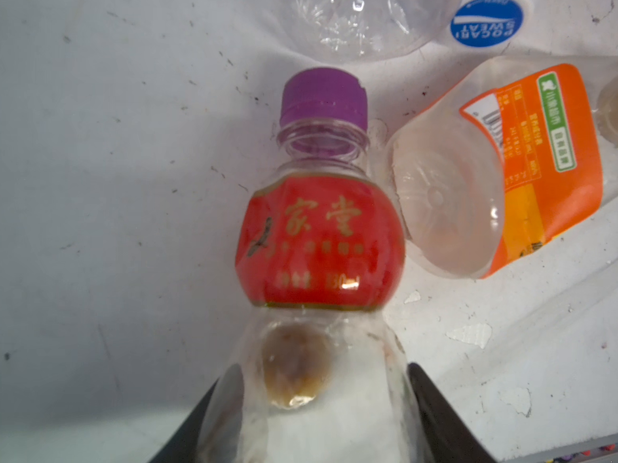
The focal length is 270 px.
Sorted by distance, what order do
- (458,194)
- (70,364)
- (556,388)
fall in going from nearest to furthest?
(458,194)
(70,364)
(556,388)

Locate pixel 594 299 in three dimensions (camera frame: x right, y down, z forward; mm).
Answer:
(187, 42, 164)

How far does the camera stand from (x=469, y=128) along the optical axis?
0.275ft

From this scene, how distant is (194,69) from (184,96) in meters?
0.010

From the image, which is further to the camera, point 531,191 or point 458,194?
point 531,191

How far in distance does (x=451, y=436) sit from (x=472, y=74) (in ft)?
0.389

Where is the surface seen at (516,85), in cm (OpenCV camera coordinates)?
(8.7, -5.7, 10.6)

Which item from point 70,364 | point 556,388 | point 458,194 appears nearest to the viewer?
point 458,194

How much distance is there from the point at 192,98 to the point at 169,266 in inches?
2.48

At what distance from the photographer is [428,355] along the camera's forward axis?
0.142 metres

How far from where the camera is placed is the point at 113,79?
0.333ft

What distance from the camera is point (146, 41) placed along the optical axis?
4.02 inches

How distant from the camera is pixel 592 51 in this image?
14.4cm

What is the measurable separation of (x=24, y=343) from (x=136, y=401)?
44 mm

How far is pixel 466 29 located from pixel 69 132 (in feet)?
0.503

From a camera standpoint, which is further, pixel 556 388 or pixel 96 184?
pixel 556 388

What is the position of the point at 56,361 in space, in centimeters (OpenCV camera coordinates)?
(-9.5, 4.6, 10.8)

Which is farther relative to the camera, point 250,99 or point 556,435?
point 556,435

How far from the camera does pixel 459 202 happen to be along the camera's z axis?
0.290 feet

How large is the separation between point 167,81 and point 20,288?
0.088 meters

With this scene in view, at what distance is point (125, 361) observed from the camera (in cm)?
11.3

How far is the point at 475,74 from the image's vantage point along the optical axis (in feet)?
0.343

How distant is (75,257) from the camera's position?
10.5 cm
